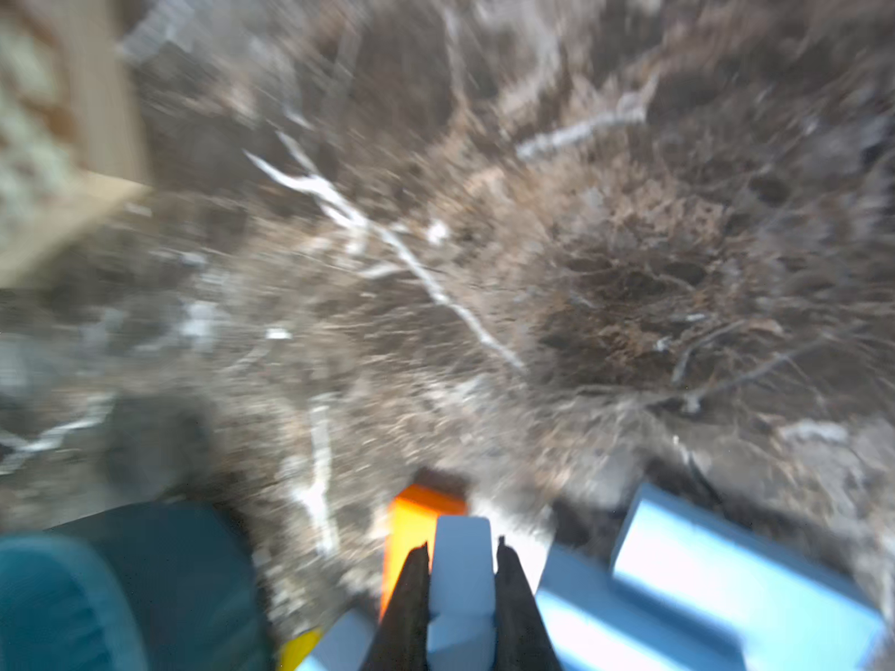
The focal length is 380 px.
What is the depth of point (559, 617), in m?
0.117
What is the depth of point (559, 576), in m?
0.125
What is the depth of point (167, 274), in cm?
22.8
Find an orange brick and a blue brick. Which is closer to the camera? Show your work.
Orange brick: at (420, 504), depth ≈ 15.3 cm
Blue brick: at (800, 616), depth ≈ 10.3 cm
Compare the depths: 10.3 < 15.3
Answer: blue brick
